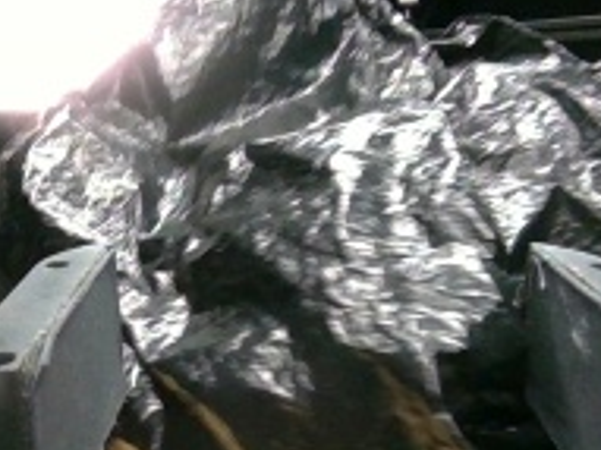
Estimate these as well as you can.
In this image, the depth of the spot at pixel <294, 338> is roughly 9.7 cm.
Along the camera's viewing axis, the spot at pixel <473, 328> is 9.4 cm out.
Relative to the camera, the spot at pixel <426, 291> sits at a depth of 9.7 cm.
The scene depth at the spot at pixel <530, 335> is 9.6 cm.
